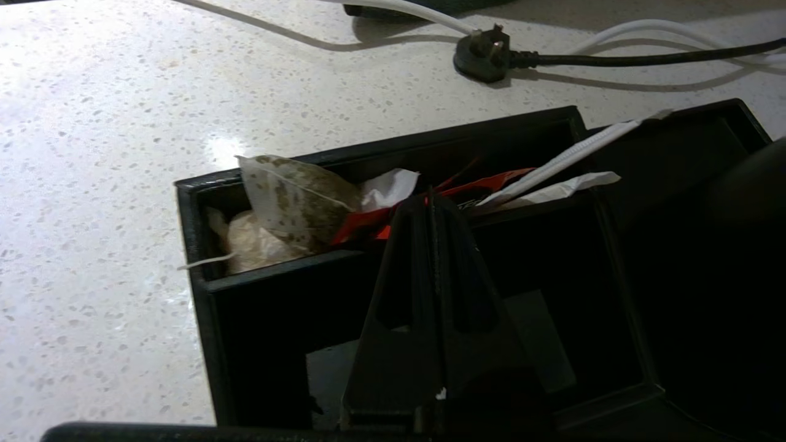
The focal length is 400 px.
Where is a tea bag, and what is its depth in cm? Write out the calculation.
Position in the image: (304, 198)
Opposite edges: (281, 240), (304, 163)
Size in pixels = √((304 - 281)² + (240 - 163)²) = 80 px
Actual size ≈ 2.9 cm
Depth = focal length · actual size / size in pixels = 400 · 2.9 / 80 = 14.5 cm
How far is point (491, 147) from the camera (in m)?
0.168
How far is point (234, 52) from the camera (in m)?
0.283
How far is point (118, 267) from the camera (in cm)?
22.2
